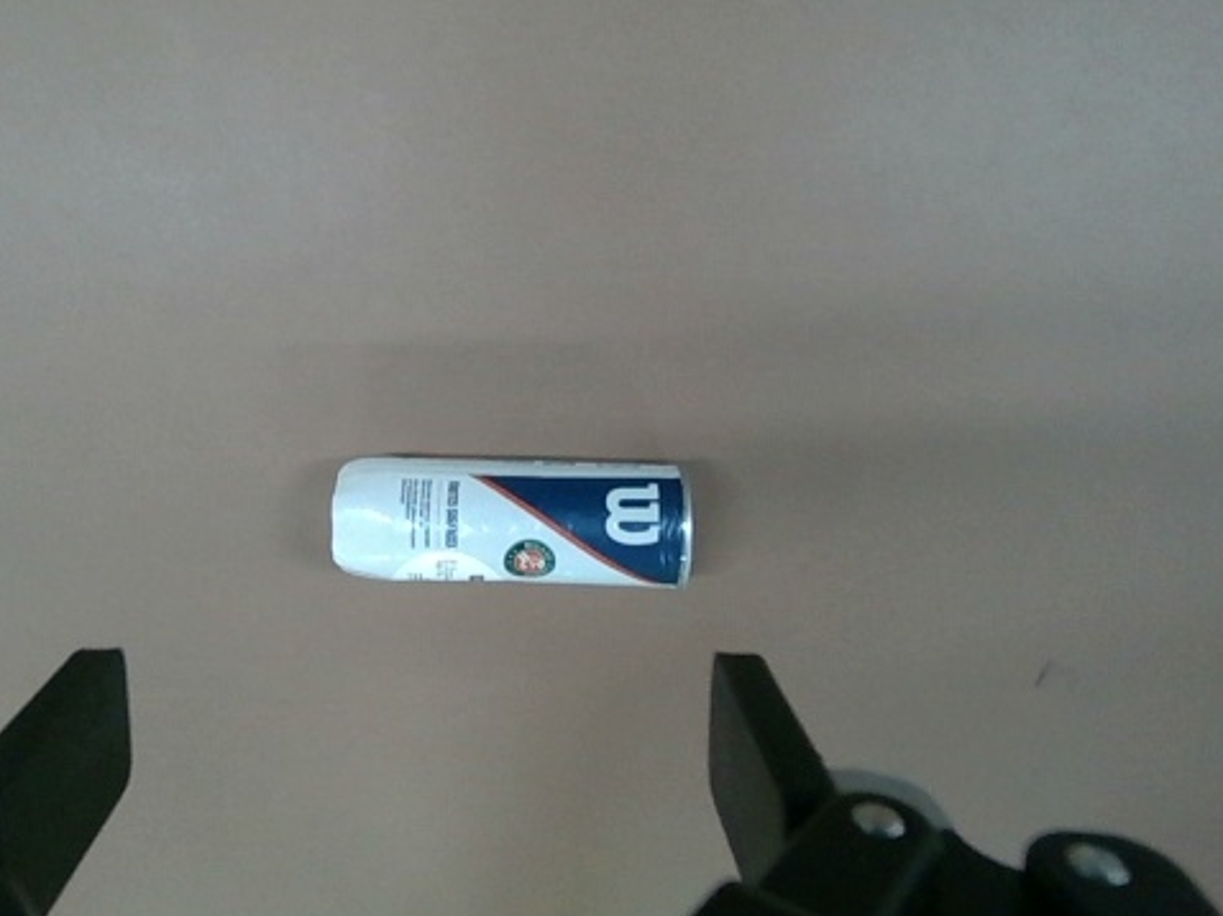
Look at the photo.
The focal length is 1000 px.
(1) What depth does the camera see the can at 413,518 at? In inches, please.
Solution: About 22.7 inches from the camera.
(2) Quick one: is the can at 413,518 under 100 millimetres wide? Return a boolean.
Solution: True
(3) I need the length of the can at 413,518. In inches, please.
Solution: Probably 8.2 inches.
